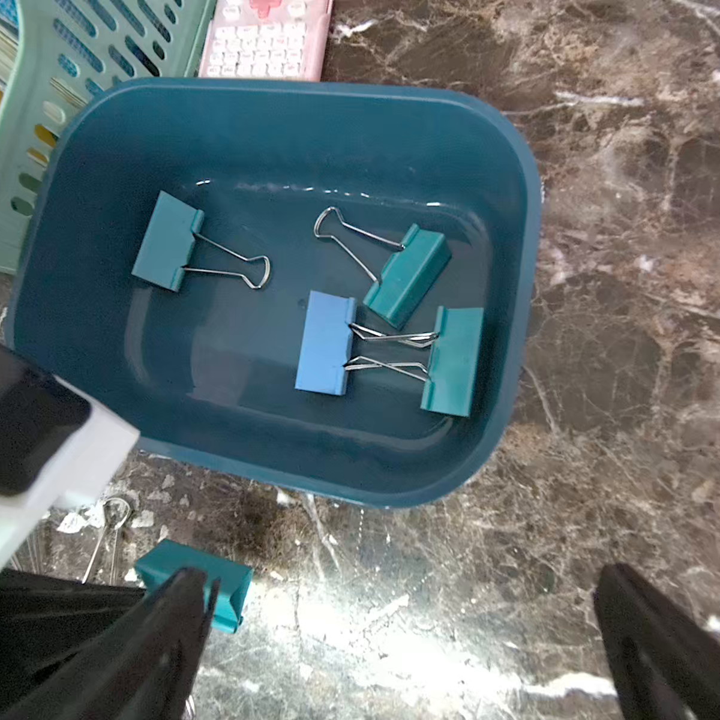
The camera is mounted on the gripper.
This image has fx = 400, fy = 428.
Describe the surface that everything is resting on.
It is a shiny brown marble-patterned surface with pale veins.
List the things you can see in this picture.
I can see a dark blue bin, several teal binder clips and a blue one, a pale green basket, a pink object with white keys, and parts of the gripper.
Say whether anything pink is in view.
Yes, there is a pink object with white keys at the top edge.
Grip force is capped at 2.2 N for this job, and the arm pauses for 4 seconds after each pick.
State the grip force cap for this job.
The grip force is capped at 2.2 N.
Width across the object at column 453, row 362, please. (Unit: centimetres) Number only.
2.4
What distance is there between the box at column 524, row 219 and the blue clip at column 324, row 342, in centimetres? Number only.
11.4
